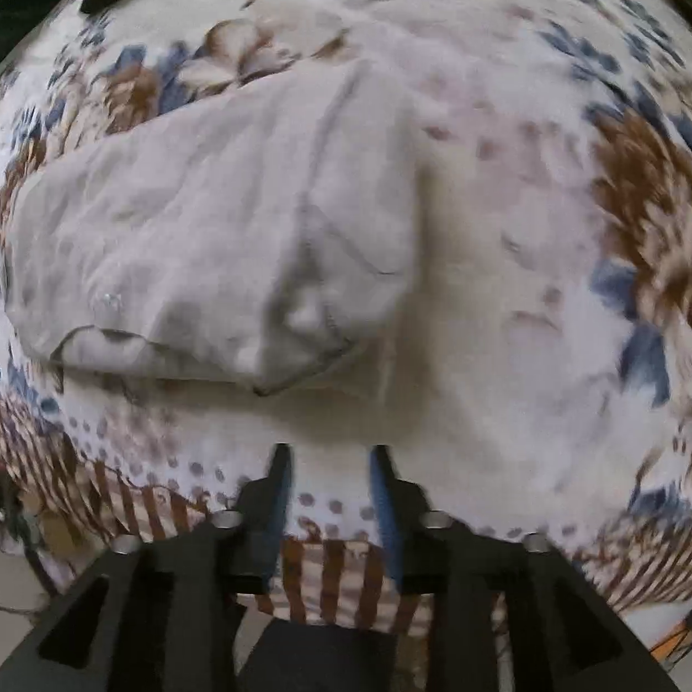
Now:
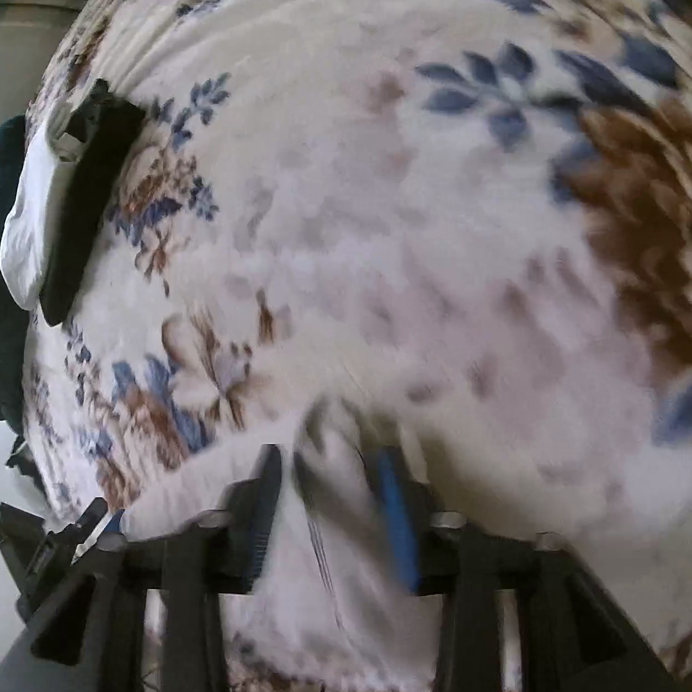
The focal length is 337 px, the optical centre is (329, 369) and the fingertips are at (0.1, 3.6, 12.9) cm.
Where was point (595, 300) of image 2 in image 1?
[582, 170]
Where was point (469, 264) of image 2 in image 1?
[513, 97]
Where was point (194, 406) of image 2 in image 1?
[197, 82]
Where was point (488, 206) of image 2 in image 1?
[542, 86]
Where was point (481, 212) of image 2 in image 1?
[536, 85]
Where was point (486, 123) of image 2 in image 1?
[570, 63]
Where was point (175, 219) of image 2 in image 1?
out of view
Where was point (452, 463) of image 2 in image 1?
[438, 191]
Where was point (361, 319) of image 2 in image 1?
[420, 75]
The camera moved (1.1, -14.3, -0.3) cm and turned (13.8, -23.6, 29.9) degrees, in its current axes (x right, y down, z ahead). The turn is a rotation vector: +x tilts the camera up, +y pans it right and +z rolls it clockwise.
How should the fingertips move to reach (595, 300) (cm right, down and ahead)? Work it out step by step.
Same point in image 1: (582, 170)
Lens distortion: too large to triangulate
Depth: about 11.6 cm
Right of the camera: about 12.2 cm
Down from the camera: about -3.2 cm
From the fingertips = (right, down, depth) - fingertips = (12.2, -3.2, 11.6) - (0.1, 3.6, 12.9) = (12.1, -6.8, -1.3) cm
Is that point where the fingertips would close? no
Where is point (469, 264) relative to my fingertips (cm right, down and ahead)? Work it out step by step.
Same point in image 1: (513, 97)
Lens distortion: too large to triangulate
Depth: about 14.3 cm
Right of the camera: about 6.6 cm
Down from the camera: about -5.0 cm
From the fingertips = (right, down, depth) - fingertips = (6.6, -5.0, 14.3) - (0.1, 3.6, 12.9) = (6.5, -8.6, 1.4) cm
Is that point where the fingertips would close? no
